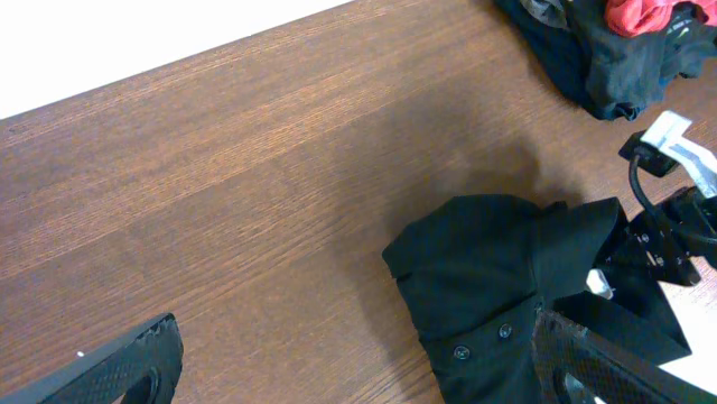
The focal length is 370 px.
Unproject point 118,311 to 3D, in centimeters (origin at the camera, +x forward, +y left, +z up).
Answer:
(31.2, 20.9, -9.4)

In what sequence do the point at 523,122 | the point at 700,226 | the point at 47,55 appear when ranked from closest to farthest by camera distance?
the point at 700,226
the point at 47,55
the point at 523,122

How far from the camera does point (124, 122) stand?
0.36 metres

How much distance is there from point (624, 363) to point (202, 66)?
1.422 ft

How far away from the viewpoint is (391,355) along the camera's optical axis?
338mm

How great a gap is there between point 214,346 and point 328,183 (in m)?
0.18

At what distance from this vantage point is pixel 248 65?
1.326 feet

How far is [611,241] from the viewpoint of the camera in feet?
1.11

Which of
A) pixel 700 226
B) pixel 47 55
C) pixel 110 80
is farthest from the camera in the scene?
pixel 110 80

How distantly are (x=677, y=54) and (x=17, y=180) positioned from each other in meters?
0.72

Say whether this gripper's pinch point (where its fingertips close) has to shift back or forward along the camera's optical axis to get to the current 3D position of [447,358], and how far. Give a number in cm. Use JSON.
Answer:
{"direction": "forward", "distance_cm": 19.2}

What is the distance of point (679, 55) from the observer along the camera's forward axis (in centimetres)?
43.3

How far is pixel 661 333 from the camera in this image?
0.29 meters

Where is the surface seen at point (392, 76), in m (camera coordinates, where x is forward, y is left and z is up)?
(0.432, -0.040, 0.149)

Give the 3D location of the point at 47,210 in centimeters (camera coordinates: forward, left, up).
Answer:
(32.6, 28.3, -0.7)

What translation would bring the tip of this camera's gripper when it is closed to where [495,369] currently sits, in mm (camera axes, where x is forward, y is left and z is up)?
(193, -110, -99)

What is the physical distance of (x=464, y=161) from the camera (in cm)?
41.4

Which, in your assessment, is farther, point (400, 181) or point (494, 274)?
point (400, 181)

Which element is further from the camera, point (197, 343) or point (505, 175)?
point (505, 175)

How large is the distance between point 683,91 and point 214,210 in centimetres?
63.7

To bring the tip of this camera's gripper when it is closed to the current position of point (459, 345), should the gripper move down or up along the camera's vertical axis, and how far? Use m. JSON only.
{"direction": "down", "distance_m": 0.076}

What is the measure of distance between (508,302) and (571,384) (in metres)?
0.22

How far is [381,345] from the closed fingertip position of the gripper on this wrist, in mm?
265

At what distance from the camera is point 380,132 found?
407 millimetres

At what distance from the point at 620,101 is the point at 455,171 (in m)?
0.21

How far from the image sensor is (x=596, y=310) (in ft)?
1.00

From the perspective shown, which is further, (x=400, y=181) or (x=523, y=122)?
(x=523, y=122)
